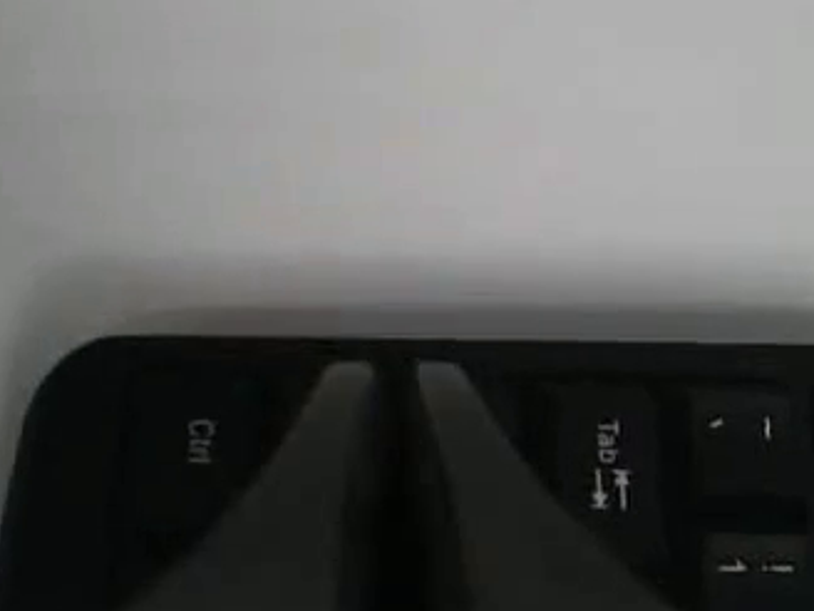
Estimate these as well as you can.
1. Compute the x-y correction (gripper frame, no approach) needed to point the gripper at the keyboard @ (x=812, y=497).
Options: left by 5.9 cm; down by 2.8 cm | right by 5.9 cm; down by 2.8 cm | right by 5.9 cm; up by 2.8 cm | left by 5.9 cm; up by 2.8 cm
right by 5.9 cm; down by 2.8 cm
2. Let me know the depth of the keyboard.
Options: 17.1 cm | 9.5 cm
17.1 cm
